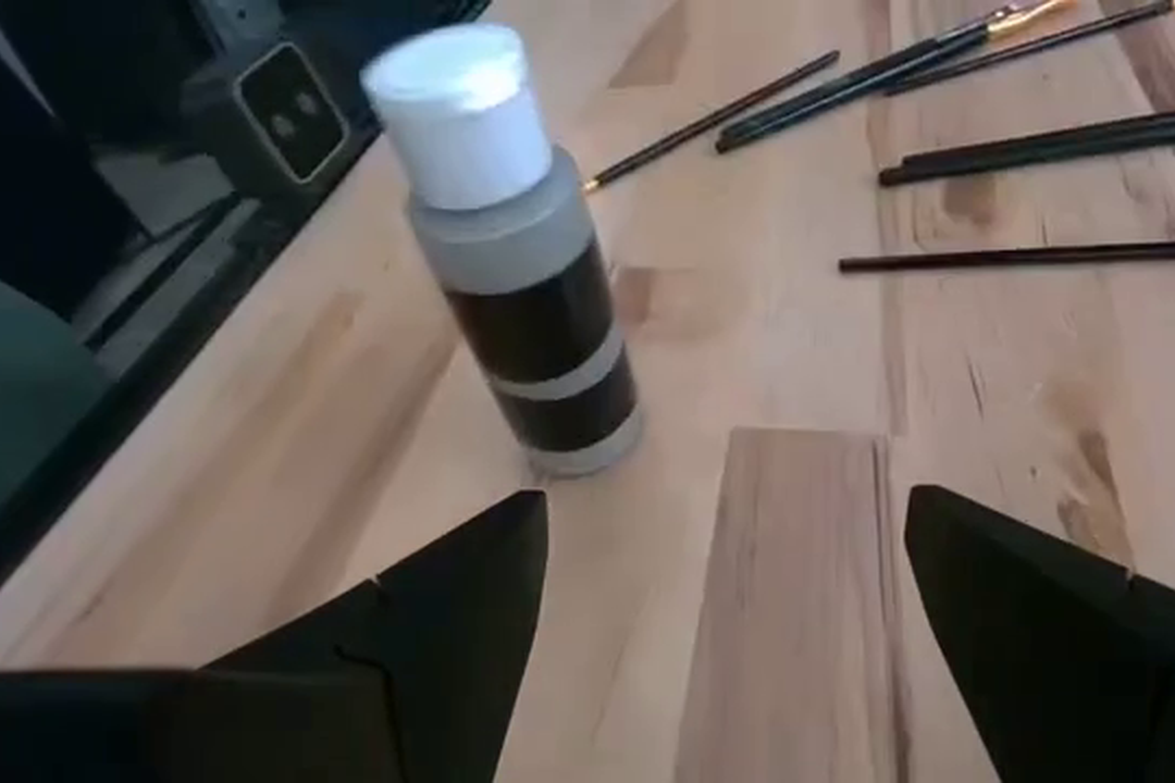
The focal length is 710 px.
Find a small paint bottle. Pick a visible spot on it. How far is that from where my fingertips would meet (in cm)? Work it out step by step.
Where the fingertips would meet: pixel (739, 511), depth ≈ 10.9 cm
Small paint bottle: pixel (497, 205), depth ≈ 12.8 cm
Ahead = object depth − fingertip depth = 12.8 − 10.9 = 1.9 cm
Right of the fingertips ≈ -4.2 cm
Down from the fingertips ≈ -5.2 cm
Total distance = √(ahead² + right² + down²) = √(1.9² + (-4.2)² + (-5.2)²) = 6.9 cm
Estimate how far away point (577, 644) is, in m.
0.15
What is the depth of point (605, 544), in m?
0.17
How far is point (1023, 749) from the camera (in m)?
0.08
